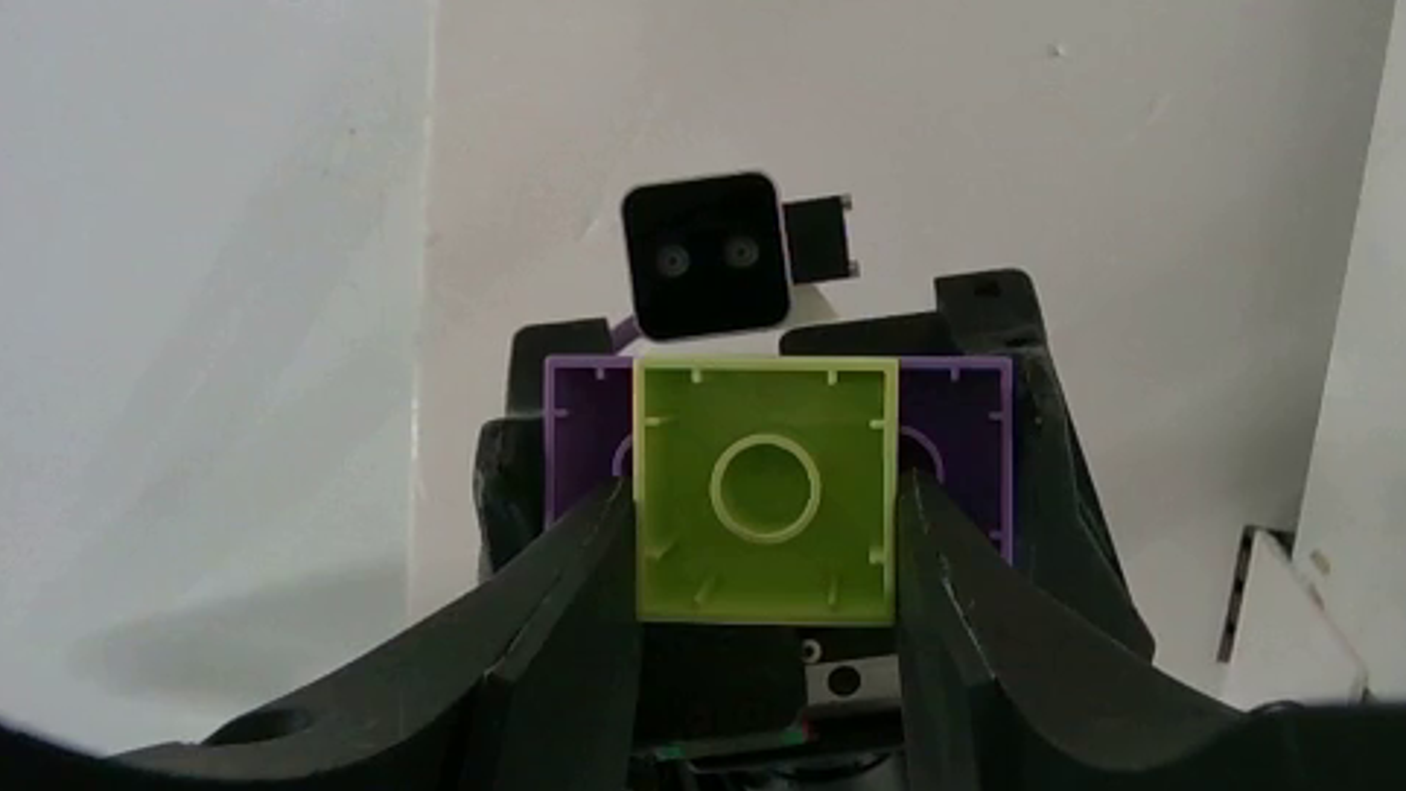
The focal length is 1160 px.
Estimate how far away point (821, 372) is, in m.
0.141
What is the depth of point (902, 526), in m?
0.125
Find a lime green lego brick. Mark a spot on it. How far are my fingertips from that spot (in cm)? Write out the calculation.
Where the fingertips would meet: at (773, 493), depth ~ 14.9 cm
Lime green lego brick: at (765, 459), depth ~ 14.2 cm
Forward = object depth - fingertip depth = 14.2 - 14.9 = -0.7 cm
Right of the fingertips ~ -0.1 cm
Down from the fingertips ~ -0.5 cm
Distance = sqrt(forward**2 + right**2 + down**2) = sqrt((-0.7)**2 + (-0.1)**2 + (-0.5)**2) = 0.9 cm
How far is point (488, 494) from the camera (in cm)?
16.6
